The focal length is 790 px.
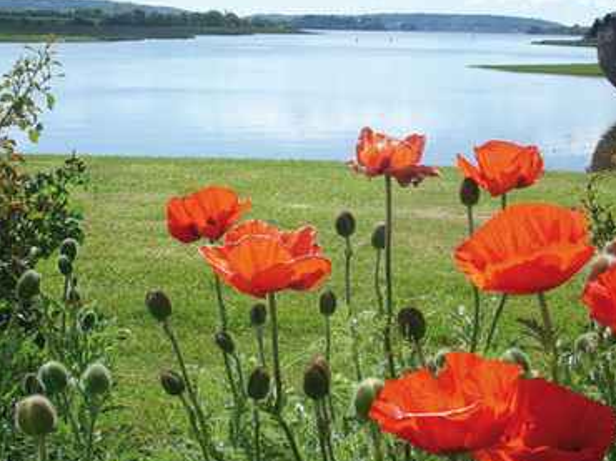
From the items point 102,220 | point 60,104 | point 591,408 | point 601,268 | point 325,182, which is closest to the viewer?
point 591,408

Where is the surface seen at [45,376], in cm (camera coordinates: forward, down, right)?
(134, 24, -43)

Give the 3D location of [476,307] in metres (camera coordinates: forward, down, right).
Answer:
(1.56, 0.15, 0.34)

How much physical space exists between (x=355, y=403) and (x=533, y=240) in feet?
1.14

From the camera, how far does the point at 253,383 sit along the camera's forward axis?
50.5 inches

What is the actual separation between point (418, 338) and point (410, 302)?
10.2 feet

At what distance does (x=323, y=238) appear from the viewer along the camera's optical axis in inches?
241

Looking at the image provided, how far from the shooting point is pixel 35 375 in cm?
180

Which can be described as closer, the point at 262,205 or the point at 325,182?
the point at 262,205

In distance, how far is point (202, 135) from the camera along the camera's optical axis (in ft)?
52.6

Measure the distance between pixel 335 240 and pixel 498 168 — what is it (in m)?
4.58

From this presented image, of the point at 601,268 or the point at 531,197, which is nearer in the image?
the point at 601,268

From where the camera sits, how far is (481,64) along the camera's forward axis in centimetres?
5138

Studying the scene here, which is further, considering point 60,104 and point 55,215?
point 60,104

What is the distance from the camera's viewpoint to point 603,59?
21.5m

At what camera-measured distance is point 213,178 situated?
8702mm

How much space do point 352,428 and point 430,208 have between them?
594 centimetres

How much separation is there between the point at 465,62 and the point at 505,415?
56243mm

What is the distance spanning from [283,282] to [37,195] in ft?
8.02

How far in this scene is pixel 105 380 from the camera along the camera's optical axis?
1.34 meters

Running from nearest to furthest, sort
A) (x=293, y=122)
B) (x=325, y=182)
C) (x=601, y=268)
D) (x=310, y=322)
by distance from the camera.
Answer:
(x=601, y=268)
(x=310, y=322)
(x=325, y=182)
(x=293, y=122)

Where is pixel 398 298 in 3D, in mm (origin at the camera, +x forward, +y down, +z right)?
(4572, 396, 529)

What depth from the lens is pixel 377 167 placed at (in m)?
1.74
